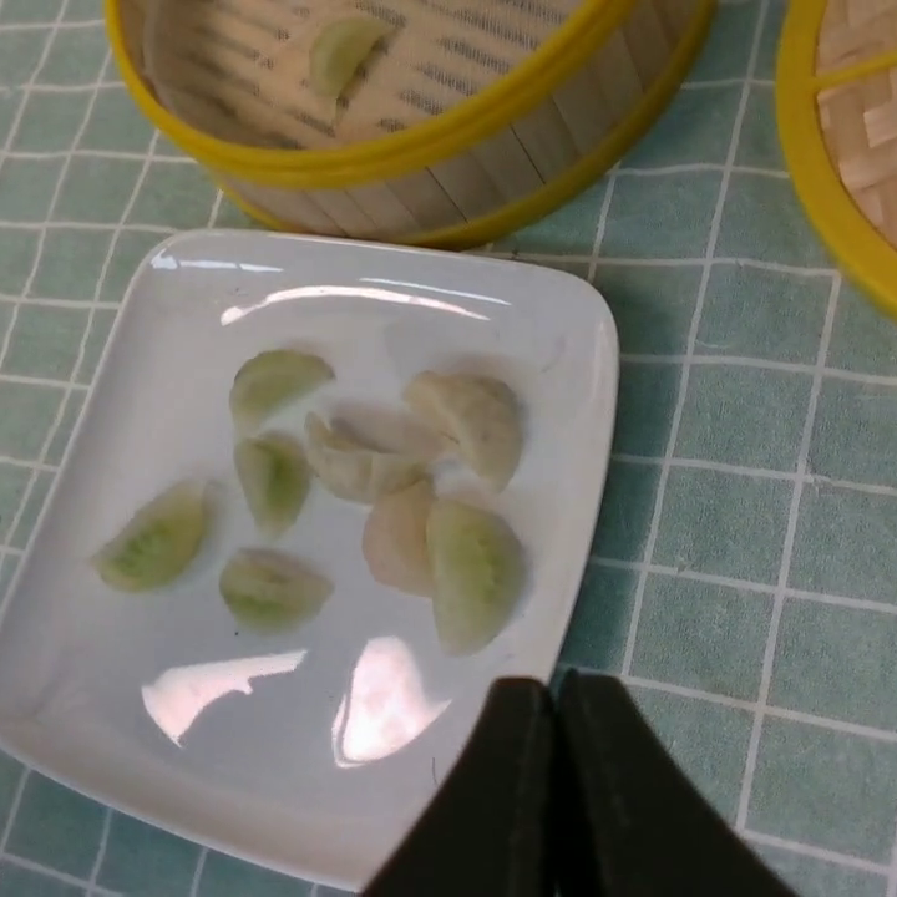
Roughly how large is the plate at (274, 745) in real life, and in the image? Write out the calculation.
Real span ≈ 24.5 cm
Opposite edges: (196, 840), (430, 252)
Span in the image = sqrt((430 - 196)^2 + (840 - 252)^2) = 633 px
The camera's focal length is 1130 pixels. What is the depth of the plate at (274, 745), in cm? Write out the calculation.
Distance from the camera = focal length * real span / span in the image = 1130 * 24.5 / 633 = 43.7 cm
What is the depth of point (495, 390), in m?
0.434
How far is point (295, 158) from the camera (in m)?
0.428
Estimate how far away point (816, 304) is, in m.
0.410
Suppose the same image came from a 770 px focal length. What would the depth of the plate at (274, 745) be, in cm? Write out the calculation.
Distance from the camera = focal length * real span / span in the image = 770 * 24.5 / 633 = 29.8 cm
